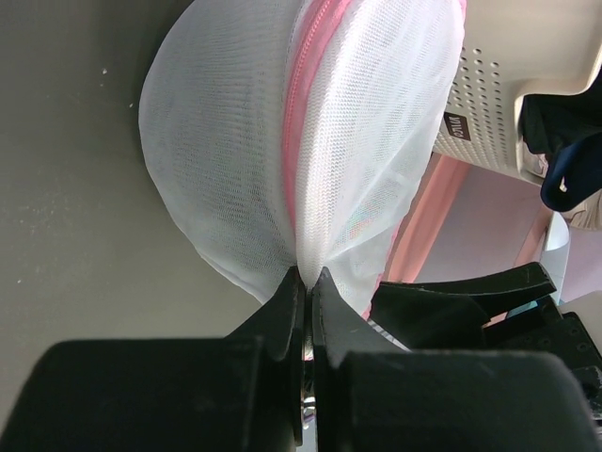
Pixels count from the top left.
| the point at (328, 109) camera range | 10.3 centimeters |
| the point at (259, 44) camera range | 11.5 centimeters |
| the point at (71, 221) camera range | 20.2 centimeters |
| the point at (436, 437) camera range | 2.9 centimeters |
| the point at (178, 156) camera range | 15.8 centimeters |
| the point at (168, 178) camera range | 16.8 centimeters |
